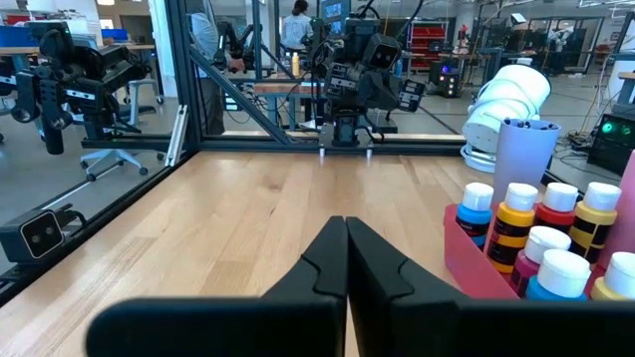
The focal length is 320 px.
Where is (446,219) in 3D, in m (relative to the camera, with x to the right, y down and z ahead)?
(0.148, 0.047, 0.373)

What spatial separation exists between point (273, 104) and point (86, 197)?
1620mm

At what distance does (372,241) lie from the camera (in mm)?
84

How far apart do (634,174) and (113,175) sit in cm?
322.6

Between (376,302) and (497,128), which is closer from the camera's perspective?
(376,302)

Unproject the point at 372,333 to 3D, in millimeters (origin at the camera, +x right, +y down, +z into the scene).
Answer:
(12, 34, 72)

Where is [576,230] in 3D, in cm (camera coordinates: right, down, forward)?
(28.5, 5.7, 35.4)

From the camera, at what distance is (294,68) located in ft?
7.344

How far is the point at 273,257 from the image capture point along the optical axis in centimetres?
39.3

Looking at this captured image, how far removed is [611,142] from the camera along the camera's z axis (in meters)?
2.887

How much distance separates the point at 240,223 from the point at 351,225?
390 millimetres

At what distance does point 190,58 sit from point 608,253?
0.768m

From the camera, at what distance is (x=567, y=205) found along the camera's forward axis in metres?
0.332

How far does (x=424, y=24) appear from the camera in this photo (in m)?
4.825

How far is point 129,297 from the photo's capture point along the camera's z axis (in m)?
0.329

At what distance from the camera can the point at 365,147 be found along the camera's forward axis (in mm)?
733

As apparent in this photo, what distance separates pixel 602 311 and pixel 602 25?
585.9 centimetres

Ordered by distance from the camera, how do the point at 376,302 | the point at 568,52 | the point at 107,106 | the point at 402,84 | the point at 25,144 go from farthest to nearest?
the point at 568,52 > the point at 25,144 > the point at 107,106 > the point at 402,84 > the point at 376,302

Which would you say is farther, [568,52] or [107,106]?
[568,52]

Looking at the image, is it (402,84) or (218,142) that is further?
(218,142)

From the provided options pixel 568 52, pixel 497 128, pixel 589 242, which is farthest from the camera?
pixel 568 52

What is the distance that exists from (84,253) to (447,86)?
560.8 centimetres

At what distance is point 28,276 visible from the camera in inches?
13.82
